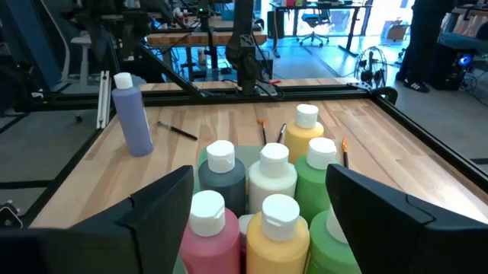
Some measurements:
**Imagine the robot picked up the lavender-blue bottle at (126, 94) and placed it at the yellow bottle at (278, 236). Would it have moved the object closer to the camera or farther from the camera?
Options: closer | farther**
closer

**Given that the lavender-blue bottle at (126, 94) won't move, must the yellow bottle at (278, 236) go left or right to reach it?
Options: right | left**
left

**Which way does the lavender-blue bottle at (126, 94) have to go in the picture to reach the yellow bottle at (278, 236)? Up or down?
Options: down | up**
down

